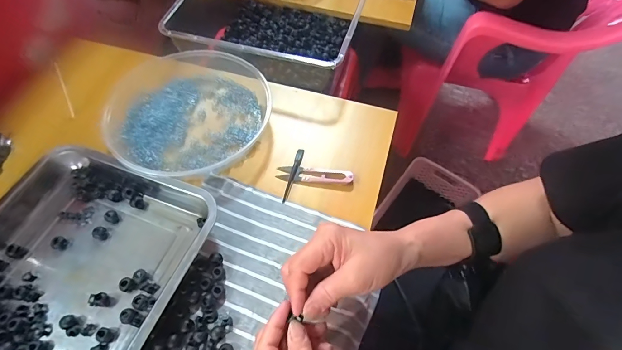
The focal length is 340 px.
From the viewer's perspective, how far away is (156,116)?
1.661ft

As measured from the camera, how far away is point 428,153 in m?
1.285

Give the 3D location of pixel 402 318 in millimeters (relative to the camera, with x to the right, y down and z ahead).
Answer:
(110, 173, 413)

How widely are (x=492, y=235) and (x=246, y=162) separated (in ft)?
1.030

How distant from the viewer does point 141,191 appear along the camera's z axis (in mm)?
445

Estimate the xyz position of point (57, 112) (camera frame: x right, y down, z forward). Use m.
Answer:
(-0.381, -0.094, 0.515)

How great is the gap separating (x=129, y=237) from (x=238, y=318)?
6.81 inches

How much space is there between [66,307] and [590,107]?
1726mm

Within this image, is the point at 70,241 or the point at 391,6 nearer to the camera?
the point at 70,241

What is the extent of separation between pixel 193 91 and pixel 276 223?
0.261 m

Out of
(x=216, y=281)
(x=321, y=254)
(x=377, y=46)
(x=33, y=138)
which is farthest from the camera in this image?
(x=377, y=46)

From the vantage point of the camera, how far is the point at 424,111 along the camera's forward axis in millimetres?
1179

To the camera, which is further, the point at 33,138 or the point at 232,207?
the point at 33,138

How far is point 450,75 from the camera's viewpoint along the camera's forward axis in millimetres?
861

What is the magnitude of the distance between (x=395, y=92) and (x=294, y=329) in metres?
1.060

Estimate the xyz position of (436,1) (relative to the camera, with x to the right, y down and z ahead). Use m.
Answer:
(0.303, -0.418, 0.826)

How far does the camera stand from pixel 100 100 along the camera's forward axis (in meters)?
0.534

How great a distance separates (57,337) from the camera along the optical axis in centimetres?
35.8

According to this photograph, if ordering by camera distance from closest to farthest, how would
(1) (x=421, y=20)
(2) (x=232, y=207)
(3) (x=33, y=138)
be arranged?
(2) (x=232, y=207)
(3) (x=33, y=138)
(1) (x=421, y=20)

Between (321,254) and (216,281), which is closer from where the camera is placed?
(321,254)

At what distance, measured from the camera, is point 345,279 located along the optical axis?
0.999 feet

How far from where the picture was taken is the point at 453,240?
34.2 centimetres

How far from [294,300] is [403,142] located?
106.0cm
